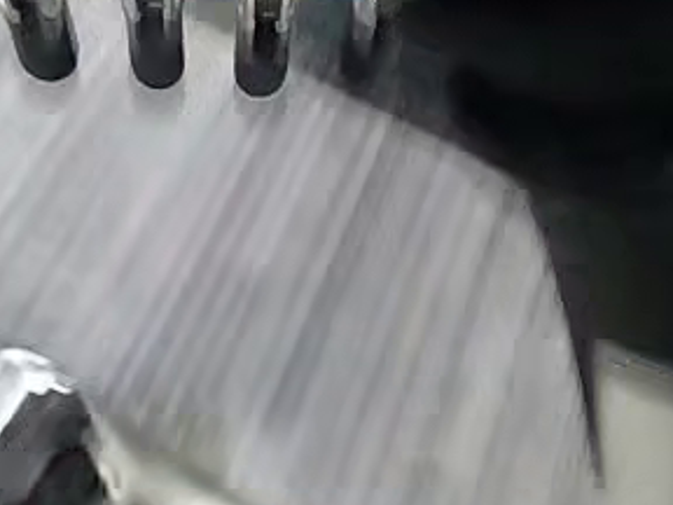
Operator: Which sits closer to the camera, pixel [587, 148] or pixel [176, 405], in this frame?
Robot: pixel [587, 148]
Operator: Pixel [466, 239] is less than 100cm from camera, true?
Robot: Yes
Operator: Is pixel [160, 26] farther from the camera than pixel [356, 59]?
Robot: No
